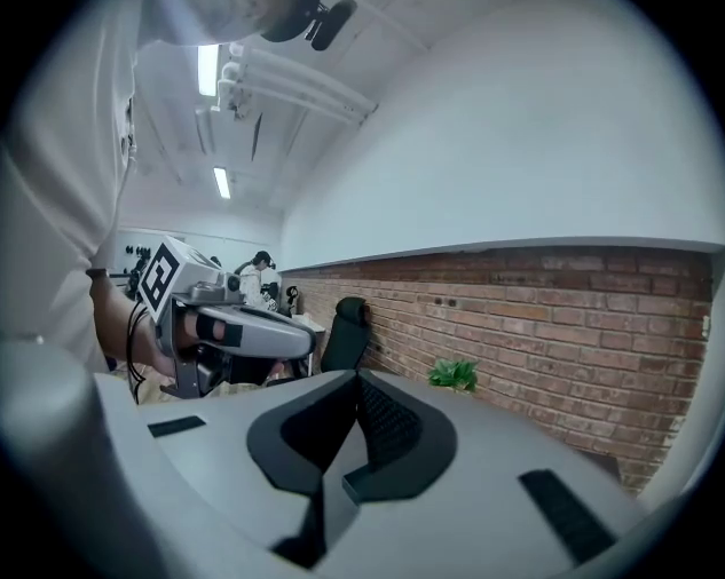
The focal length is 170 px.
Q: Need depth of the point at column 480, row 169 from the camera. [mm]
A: The distance from the camera to the point at column 480, row 169 is 510 mm.
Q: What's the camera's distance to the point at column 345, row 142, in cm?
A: The range from the camera to the point at column 345, row 142 is 158.1 cm.
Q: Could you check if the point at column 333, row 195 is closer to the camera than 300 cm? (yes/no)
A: Yes
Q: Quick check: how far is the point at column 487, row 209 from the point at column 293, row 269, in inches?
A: The segment joining the point at column 487, row 209 and the point at column 293, row 269 has a length of 111.7 in.
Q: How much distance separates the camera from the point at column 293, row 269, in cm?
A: From the viewpoint of this photo, the point at column 293, row 269 is 282.9 cm away.
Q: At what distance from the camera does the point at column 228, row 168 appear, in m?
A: Seen from the camera, the point at column 228, row 168 lies at a depth of 2.135 m.
